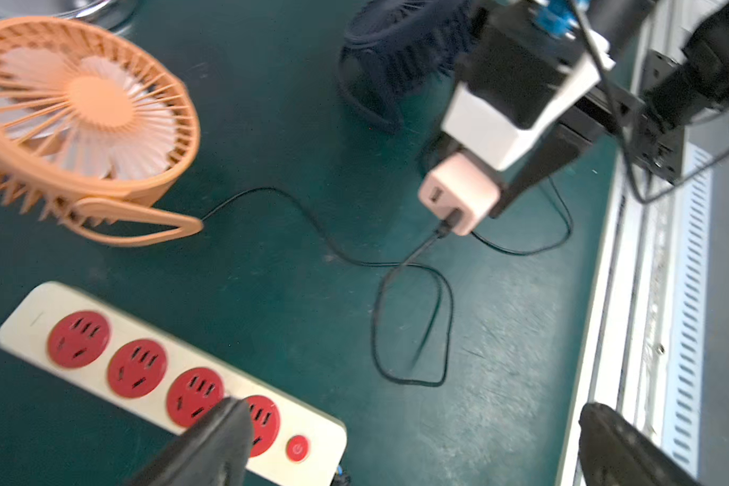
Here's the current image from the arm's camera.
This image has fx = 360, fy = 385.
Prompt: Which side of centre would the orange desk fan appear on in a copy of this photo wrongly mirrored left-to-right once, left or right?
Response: Right

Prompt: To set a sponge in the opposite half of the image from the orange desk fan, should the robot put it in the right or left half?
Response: Right

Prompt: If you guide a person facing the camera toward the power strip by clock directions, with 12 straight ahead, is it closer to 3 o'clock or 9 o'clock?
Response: 3 o'clock

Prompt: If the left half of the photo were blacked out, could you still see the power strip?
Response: No

